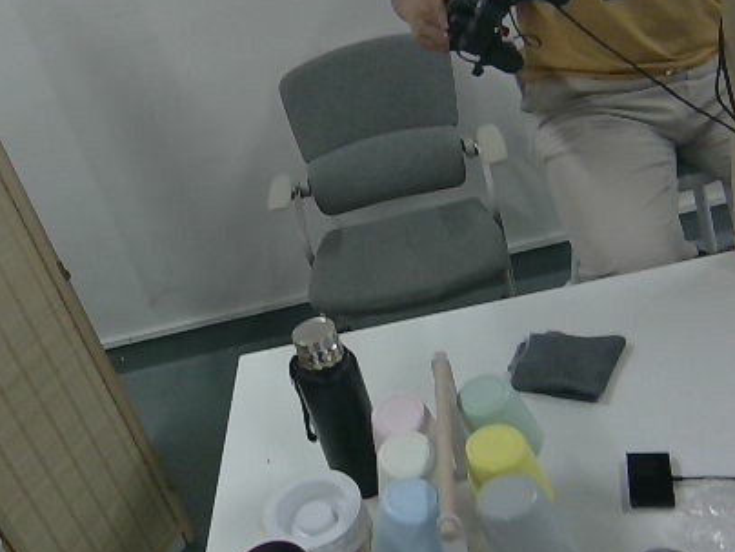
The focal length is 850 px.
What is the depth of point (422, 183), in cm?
218.3
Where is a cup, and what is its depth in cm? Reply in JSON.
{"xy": [528, 541], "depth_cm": 73.5}
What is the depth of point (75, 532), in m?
1.690
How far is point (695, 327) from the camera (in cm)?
119.3
